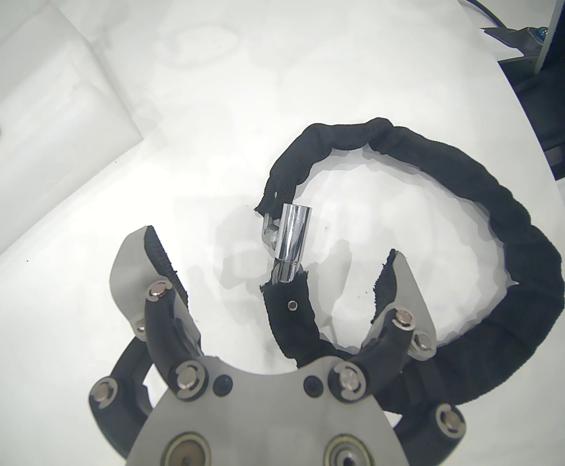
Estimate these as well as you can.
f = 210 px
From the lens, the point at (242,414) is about 5.4 centimeters away.
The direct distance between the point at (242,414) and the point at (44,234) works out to 25.0 centimeters.
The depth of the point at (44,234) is 18.6 centimeters.
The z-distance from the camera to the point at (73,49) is 18.7 centimeters.
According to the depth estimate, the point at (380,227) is 16.0 centimeters from the camera.
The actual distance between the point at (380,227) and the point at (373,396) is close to 12.8 centimeters.
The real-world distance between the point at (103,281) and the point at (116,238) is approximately 3.9 centimeters.
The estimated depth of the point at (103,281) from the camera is 17.6 centimeters.
